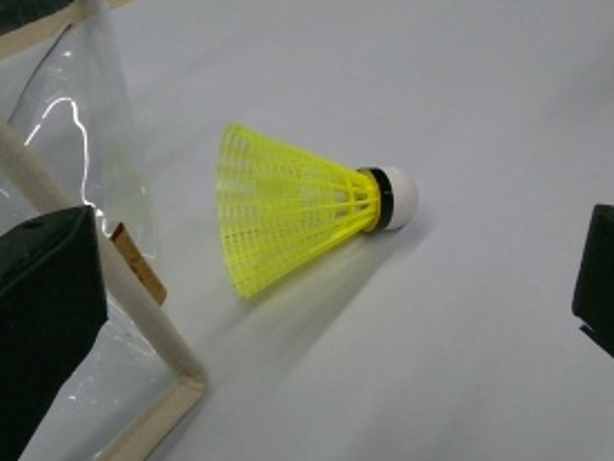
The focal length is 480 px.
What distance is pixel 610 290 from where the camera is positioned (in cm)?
7.2

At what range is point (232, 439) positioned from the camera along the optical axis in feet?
0.504

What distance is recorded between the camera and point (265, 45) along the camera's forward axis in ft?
1.095

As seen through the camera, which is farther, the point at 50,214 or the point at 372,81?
the point at 372,81

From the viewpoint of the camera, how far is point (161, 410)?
6.06 inches

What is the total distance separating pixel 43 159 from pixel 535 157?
25.6cm

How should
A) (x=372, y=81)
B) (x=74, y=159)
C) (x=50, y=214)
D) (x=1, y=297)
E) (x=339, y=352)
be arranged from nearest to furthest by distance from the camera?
(x=1, y=297) < (x=50, y=214) < (x=339, y=352) < (x=74, y=159) < (x=372, y=81)

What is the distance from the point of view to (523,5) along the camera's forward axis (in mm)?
351

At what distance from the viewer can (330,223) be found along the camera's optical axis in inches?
7.34

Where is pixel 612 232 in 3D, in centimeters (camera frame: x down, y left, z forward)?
(0.0, -4.5, 7.1)

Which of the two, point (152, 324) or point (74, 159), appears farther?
point (74, 159)

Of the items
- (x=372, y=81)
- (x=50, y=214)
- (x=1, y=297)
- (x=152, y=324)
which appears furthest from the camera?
(x=372, y=81)

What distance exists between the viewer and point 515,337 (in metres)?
0.172

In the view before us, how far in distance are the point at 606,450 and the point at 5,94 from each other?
1.194 ft

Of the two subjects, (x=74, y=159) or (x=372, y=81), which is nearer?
(x=74, y=159)

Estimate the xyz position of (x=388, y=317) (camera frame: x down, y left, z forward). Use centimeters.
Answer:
(3.2, -3.0, 18.1)

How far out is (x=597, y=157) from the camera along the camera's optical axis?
235 mm

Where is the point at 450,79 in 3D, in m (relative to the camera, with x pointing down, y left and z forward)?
(-0.092, -0.087, 0.290)

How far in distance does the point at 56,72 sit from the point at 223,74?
0.118 metres

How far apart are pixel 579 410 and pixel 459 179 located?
113 mm

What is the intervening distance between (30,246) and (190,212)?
0.151 metres

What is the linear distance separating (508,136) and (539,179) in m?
0.034

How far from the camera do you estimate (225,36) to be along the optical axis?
0.346 metres
